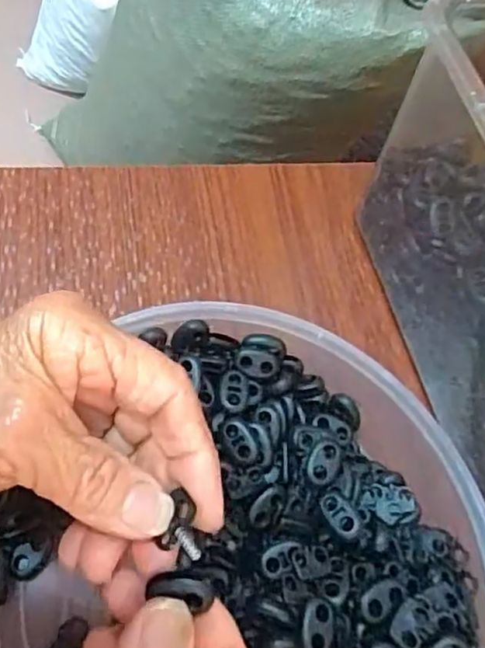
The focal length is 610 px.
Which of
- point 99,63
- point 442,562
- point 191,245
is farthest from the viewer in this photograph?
point 99,63

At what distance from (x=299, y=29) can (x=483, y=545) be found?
0.429m

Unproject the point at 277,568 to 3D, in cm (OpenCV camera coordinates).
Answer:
(1.2, 9.9, 27.3)

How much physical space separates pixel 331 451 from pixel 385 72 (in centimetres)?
39.4

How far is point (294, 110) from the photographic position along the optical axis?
589mm

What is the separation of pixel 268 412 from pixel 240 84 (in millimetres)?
386

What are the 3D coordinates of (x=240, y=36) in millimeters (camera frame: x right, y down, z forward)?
(-4, -265, 538)

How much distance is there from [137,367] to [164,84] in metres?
0.518

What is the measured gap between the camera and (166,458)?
0.674ft

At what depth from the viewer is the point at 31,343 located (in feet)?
0.601

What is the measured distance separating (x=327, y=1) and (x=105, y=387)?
1.499 ft

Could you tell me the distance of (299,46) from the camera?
53.2 cm

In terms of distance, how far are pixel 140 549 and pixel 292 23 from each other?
0.474 metres

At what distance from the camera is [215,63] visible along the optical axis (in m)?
0.563

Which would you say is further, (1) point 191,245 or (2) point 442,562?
(1) point 191,245

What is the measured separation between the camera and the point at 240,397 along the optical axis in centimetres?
29.1

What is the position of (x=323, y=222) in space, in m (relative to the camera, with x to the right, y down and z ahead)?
(0.048, -0.067, 0.391)

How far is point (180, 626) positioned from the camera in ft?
0.630

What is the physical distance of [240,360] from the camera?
30.3 centimetres

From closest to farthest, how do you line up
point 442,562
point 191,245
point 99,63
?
point 442,562, point 191,245, point 99,63

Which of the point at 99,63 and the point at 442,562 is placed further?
the point at 99,63

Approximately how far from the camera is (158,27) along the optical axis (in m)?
0.596
